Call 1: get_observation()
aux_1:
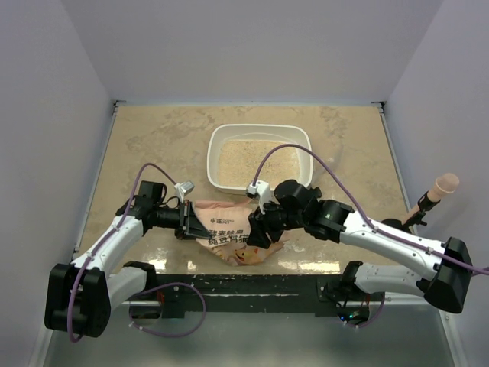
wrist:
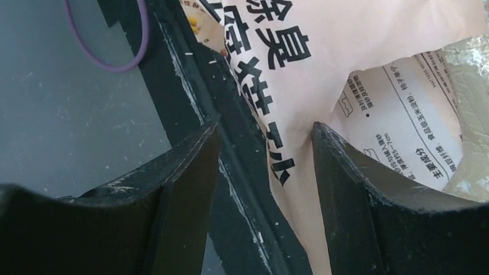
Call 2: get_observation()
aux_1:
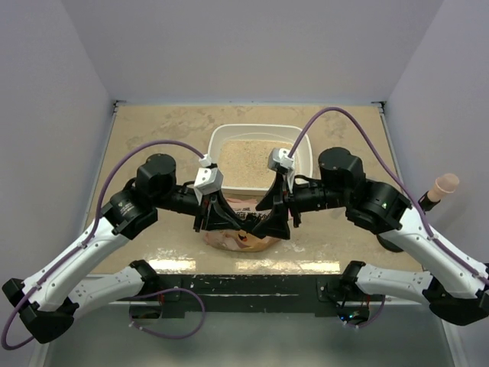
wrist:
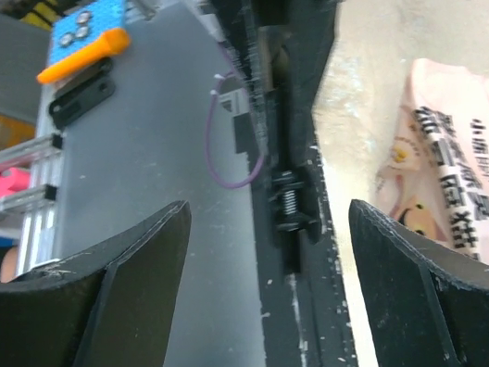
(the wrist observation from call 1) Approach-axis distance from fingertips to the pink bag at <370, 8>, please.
Approximately 1.6 inches
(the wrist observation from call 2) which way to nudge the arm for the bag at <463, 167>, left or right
Right
